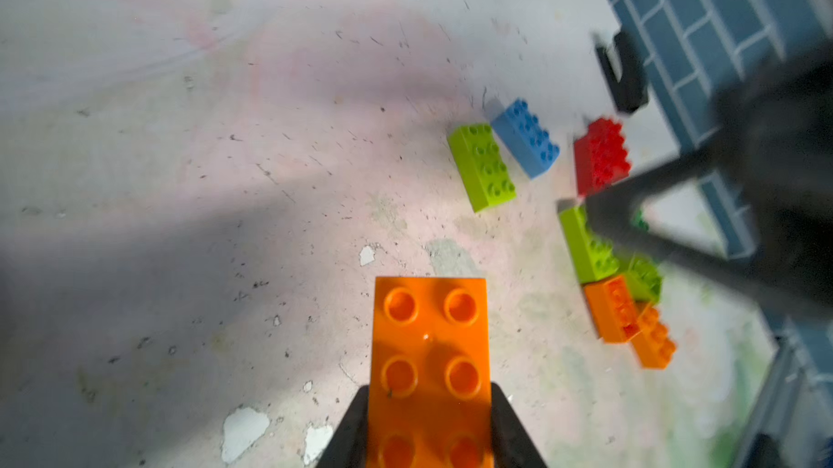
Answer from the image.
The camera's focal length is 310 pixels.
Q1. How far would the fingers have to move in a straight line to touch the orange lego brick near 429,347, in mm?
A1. 21 mm

